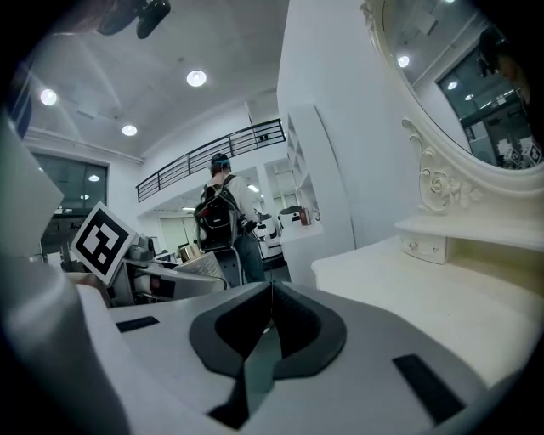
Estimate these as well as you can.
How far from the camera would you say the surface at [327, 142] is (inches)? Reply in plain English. From the viewpoint of this photo, the surface at [327, 142] is 36.9 inches away.
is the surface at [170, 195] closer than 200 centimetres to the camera no
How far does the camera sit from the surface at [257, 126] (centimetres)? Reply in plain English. The depth of the surface at [257, 126] is 322.5 centimetres.
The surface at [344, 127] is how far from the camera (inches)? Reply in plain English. The surface at [344, 127] sits 26.4 inches from the camera.
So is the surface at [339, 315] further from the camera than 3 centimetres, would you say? yes
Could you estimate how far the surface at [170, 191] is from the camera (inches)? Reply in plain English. The distance from the camera to the surface at [170, 191] is 140.6 inches.
